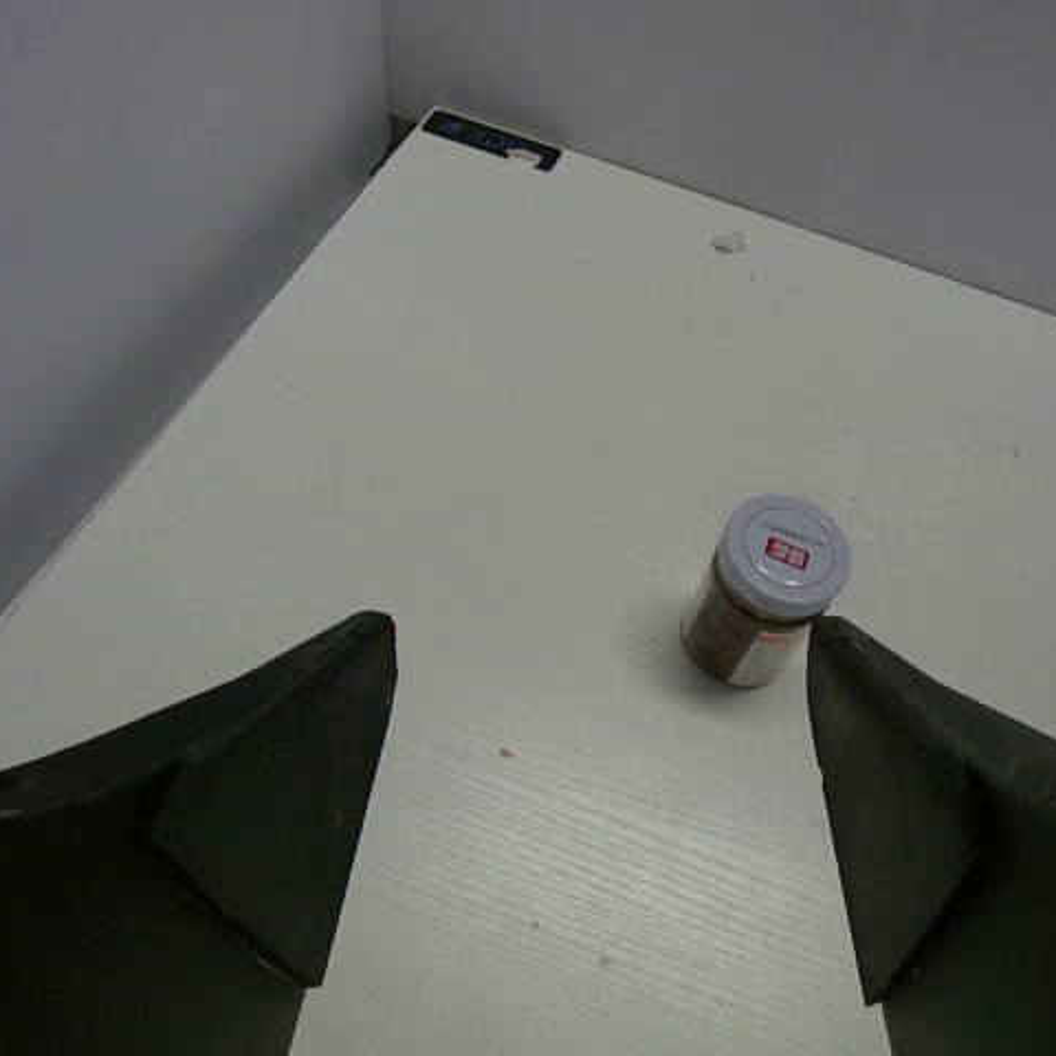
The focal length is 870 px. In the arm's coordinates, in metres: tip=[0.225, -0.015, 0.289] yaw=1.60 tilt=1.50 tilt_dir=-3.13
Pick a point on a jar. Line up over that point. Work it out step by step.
Jar: pixel (779, 570)
Where the gripper would land: (481, 941)
Gap right in the image: about 0.113 m
Gap up in the image: about 0.143 m
Image right, in the arm's axes = (cos(yaw), sin(yaw)) = (cos(1.60), sin(1.60)) = (-0.029, 1.000)
Image up, in the arm's axes = (-sin(yaw), cos(yaw)) = (-1.000, -0.029)
Move = gap right * image right + gap up * image up = 0.113 * (-0.029, 1.000) + 0.143 * (-1.000, -0.029) = (-0.146, 0.109) m
New position = tip + move = (0.225, -0.015) + (-0.146, 0.109) = (0.079, 0.094) m
Length of the move = sqrt((-0.146)^2 + 0.109^2) = 0.182 m
Lined up to begin with (within 0.02 m)? 0.182 >= 0.02, so no
